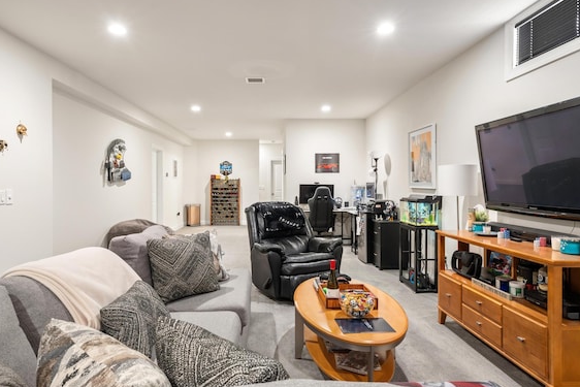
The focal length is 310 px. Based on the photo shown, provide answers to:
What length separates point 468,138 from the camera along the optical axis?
125 inches

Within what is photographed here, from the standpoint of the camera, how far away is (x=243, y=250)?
5763 mm

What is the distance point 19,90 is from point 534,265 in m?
4.51

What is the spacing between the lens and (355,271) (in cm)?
443

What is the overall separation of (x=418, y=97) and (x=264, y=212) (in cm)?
261

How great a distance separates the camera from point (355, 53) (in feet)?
10.5

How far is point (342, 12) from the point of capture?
2440 mm

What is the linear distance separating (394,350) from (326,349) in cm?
52

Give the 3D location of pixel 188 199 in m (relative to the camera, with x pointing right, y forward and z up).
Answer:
(-3.05, 8.98, -0.18)

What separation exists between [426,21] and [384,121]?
2895 mm

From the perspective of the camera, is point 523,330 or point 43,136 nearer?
point 523,330

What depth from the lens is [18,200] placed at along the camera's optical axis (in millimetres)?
2659

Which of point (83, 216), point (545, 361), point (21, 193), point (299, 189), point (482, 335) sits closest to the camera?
point (545, 361)

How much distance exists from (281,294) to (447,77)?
3041 millimetres

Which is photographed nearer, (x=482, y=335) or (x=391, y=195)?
(x=482, y=335)

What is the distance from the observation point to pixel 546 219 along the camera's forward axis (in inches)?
91.2

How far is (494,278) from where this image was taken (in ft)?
7.78

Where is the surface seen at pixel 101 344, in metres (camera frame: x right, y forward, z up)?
(-0.52, 0.82, -0.41)

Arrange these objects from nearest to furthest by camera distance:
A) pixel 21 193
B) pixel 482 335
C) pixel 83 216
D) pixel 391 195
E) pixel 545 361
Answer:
pixel 545 361 → pixel 482 335 → pixel 21 193 → pixel 83 216 → pixel 391 195

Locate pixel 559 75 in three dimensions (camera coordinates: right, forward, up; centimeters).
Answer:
(188, 222, 82)

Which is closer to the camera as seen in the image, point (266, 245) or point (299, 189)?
point (266, 245)

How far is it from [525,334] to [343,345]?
1141mm

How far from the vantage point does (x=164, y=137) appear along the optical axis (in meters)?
7.25
